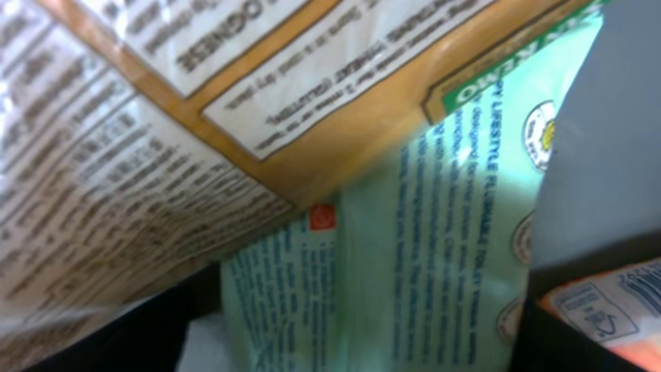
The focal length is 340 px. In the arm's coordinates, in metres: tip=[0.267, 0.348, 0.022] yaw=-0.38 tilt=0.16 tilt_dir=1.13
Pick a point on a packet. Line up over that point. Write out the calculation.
Packet: at (379, 287)
Where the gripper would land: (329, 306)
Offset right in the image ≈ 0.009 m
Offset up in the image ≈ 0.023 m
Image right, in the arm's axes = (cos(yaw), sin(yaw)) = (cos(-0.38), sin(-0.38)) = (0.929, -0.371)
Image up, in the arm's axes = (-sin(yaw), cos(yaw)) = (0.371, 0.929)
Move = offset right * image right + offset up * image up = 0.009 * (0.929, -0.371) + 0.023 * (0.371, 0.929) = (0.017, 0.018) m
New position = tip + move = (0.267, 0.348) + (0.017, 0.018) = (0.284, 0.366) m
Distance to move = sqrt(0.017^2 + 0.018^2) = 0.025 m
Already lined up (within 0.02 m)? 0.025 >= 0.02, so no
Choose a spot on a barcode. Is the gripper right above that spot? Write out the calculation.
Barcode: at (641, 279)
Where the gripper would land: (329, 306)
Offset right in the image ≈ 0.077 m
Offset up in the image ≈ 0.016 m
Image right, in the arm's axes = (cos(yaw), sin(yaw)) = (cos(-0.38), sin(-0.38)) = (0.929, -0.371)
Image up, in the arm's axes = (-sin(yaw), cos(yaw)) = (0.371, 0.929)
Move = offset right * image right + offset up * image up = 0.077 * (0.929, -0.371) + 0.016 * (0.371, 0.929) = (0.077, -0.014) m
New position = tip + move = (0.267, 0.348) + (0.077, -0.014) = (0.344, 0.334) m
Distance to move = sqrt(0.077^2 + (-0.014)^2) = 0.078 m
Lined up (within 0.02 m)? 0.078 >= 0.02, so no
